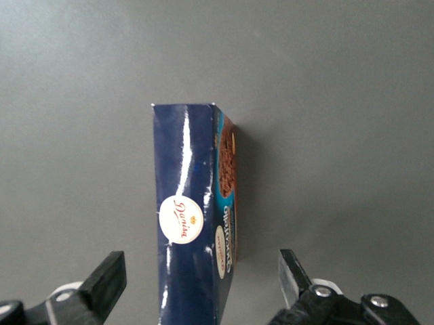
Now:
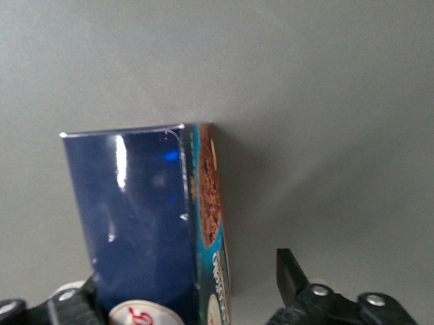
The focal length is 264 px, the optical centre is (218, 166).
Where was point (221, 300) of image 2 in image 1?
[227, 240]
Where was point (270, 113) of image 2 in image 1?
[277, 121]
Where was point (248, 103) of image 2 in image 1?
[262, 112]
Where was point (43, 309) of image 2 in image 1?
on the gripper
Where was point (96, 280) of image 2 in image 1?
on the gripper
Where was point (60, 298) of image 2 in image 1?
on the gripper
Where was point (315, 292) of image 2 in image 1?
on the gripper
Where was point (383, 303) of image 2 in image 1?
on the gripper
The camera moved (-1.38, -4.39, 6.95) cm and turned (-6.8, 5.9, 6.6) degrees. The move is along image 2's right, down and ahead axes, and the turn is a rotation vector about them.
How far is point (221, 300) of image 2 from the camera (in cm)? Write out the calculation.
Match in image 1: (227, 240)
Lens distortion: small
Without the rotation = (227, 240) rotated by (6.8, -5.9, -6.6) degrees = (206, 207)
Parallax in y = 207 − 300 = -93 px
Pixels from centre = 207 − 166 = 41 px
Depth = (focal length × move down − pixels from centre × move ahead) ÷ parallax = (264 × (-4.39) − 41 × 6.95) ÷ (-93) = (-1158.96 − 284.95) ÷ (-93) = -1443.91 ÷ (-93) = 15.5 cm
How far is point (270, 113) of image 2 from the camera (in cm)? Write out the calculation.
Match in image 1: (277, 121)
Lens distortion: small
Without the rotation = (277, 121) rotated by (6.8, -5.9, -6.6) degrees = (243, 84)
Parallax in y = 84 − 113 = -29 px
Pixels from centre = 84 − 166 = -82 px
Depth = (focal length × move down − pixels from centre × move ahead) ÷ parallax = (264 × (-4.39) − (-82) × 6.95) ÷ (-29) = (-1158.96 − (-569.9)) ÷ (-29) = -589.06 ÷ (-29) = 20.3 cm
